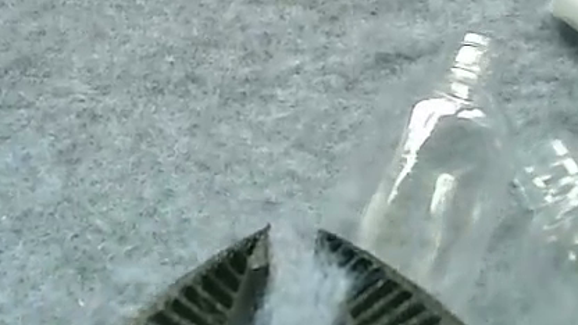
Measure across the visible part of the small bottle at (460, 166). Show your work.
Actual span ≈ 3.3 cm
Edge pixels: (402, 139), (506, 187)
Apparent span = √((506 − 402)² + (187 − 139)²) = 115 px
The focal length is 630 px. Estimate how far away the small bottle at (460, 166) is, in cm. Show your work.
Distance = focal length × actual span / apparent span = 630 × 3.3 / 115 = 18.1 cm
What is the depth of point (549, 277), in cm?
17.3
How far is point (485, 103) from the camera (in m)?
0.196
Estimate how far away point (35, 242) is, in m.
0.194
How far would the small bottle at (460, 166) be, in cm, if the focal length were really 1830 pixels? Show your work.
Distance = focal length × actual span / apparent span = 1830 × 3.3 / 115 = 52.5 cm
